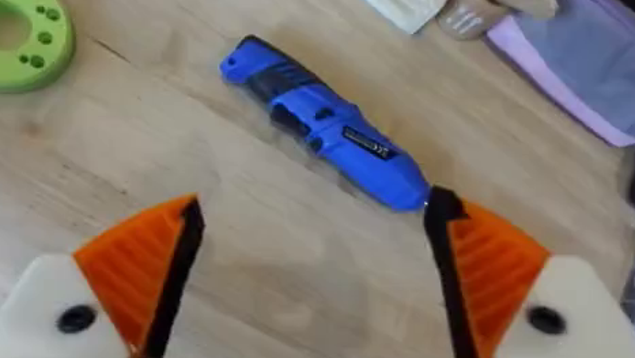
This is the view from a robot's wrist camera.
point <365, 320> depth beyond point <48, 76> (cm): 6
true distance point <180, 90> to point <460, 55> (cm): 29
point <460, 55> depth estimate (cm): 53
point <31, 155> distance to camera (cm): 37
